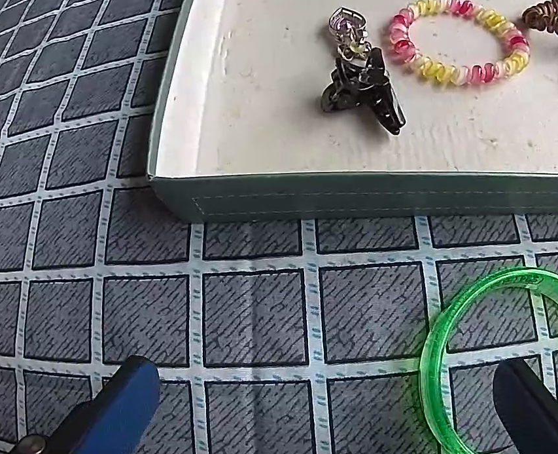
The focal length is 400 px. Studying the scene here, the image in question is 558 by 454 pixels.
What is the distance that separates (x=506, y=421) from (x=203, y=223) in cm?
12.3

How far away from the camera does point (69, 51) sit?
0.693ft

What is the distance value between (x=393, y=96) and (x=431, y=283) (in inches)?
2.88

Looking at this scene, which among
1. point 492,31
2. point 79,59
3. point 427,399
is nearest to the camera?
point 427,399

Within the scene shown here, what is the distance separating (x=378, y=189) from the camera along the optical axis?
0.124 m

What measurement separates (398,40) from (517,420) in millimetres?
163

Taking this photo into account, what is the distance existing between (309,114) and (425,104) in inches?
2.00

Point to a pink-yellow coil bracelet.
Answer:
(459, 41)

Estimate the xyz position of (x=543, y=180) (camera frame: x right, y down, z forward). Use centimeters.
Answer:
(8.5, -1.6, 11.0)

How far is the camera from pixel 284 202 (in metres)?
0.136

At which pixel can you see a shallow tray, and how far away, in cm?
[452,194], 12.5 cm

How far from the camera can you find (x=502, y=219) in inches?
5.59

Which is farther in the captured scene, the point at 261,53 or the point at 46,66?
the point at 46,66

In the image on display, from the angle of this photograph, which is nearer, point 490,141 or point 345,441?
point 345,441

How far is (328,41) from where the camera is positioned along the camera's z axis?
18.0cm

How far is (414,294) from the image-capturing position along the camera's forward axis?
0.135 metres

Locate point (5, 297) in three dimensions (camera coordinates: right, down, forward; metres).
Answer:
(-0.129, 0.030, 0.155)

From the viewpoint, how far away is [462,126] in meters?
0.155

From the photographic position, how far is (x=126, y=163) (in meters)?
0.171

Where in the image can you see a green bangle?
[437,375]
